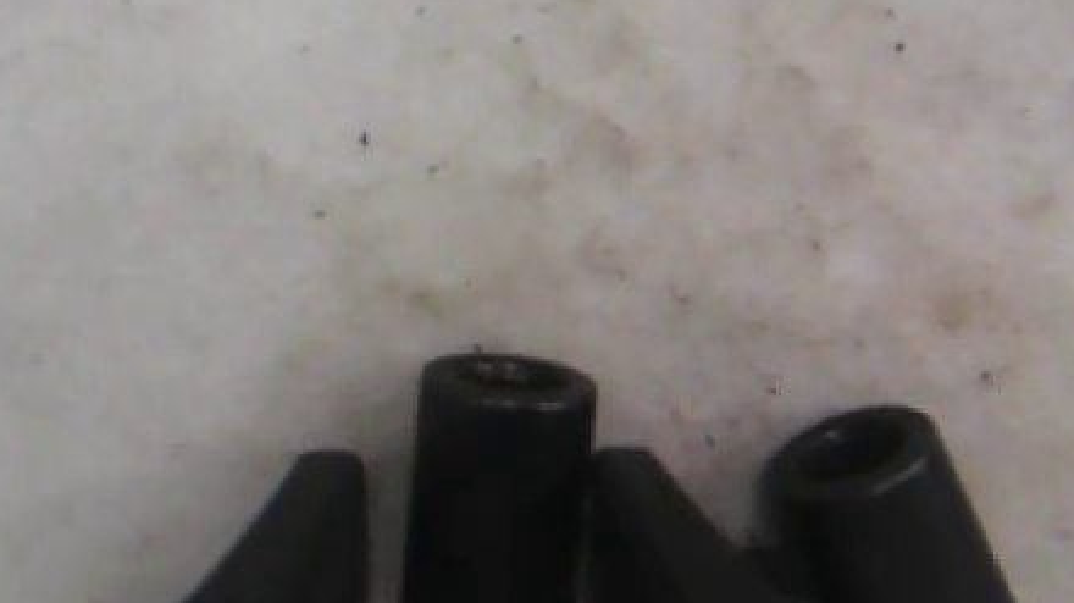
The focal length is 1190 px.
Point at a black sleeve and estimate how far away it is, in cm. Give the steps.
Position in the image: (491, 601)
Edges: (406, 540), (579, 556)
Apparent size = sqrt((579 - 406)**2 + (556 - 540)**2) = 174 px
True size ~ 1.6 cm
Depth = focal length * true size / apparent size = 1190 * 1.6 / 174 = 10.9 cm
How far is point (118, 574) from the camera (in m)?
0.123
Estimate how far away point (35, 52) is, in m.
0.116
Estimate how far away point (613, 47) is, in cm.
12.4
